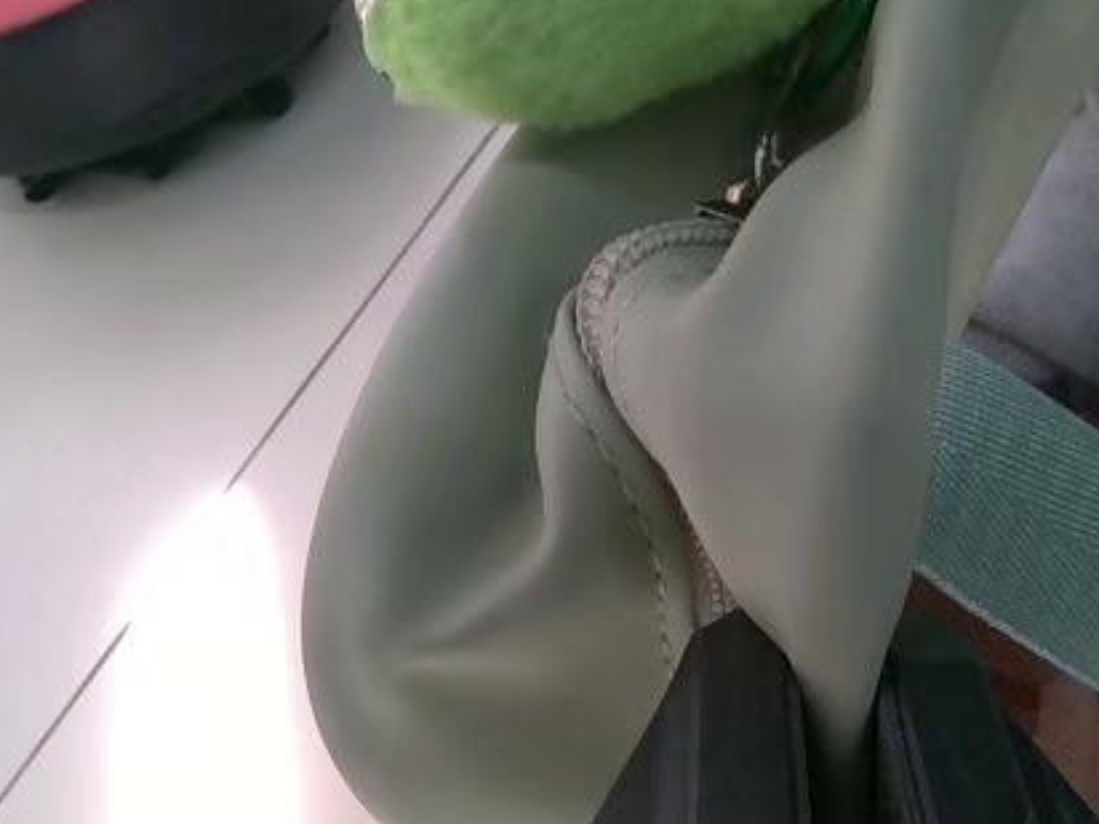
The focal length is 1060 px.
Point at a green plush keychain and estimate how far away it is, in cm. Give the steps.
Location: (537, 22)
Edges: (366, 22), (809, 22)
Size in the image = 809 - 366 = 443 px
Real size ≈ 4.4 cm
Depth = focal length · real size / size in the image = 1060 · 4.4 / 443 = 10.5 cm
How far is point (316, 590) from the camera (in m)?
0.107
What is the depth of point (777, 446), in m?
0.077
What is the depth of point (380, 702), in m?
0.104
